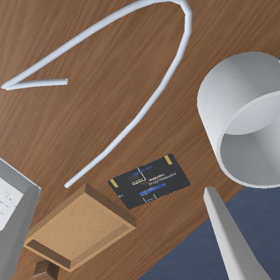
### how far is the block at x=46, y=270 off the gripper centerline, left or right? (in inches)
4.1 left

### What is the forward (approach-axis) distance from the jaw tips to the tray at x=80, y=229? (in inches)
6.7

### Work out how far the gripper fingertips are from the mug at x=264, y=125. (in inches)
8.7

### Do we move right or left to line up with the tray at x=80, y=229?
left

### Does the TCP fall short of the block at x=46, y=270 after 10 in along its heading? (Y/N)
N

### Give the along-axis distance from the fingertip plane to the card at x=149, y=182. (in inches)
6.6

